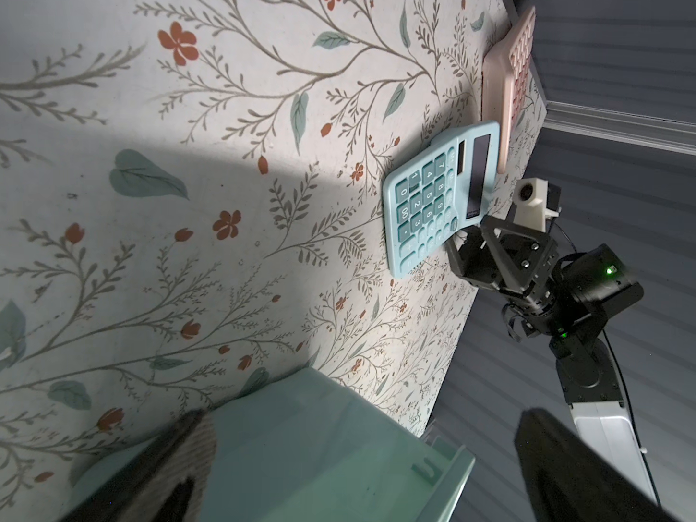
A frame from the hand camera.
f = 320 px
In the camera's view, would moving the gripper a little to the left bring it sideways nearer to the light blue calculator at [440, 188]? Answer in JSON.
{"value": "no"}
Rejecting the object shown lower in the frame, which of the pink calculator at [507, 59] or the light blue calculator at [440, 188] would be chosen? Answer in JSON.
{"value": "the pink calculator"}
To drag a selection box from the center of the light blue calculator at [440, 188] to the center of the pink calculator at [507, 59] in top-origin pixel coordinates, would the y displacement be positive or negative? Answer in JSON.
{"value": "negative"}
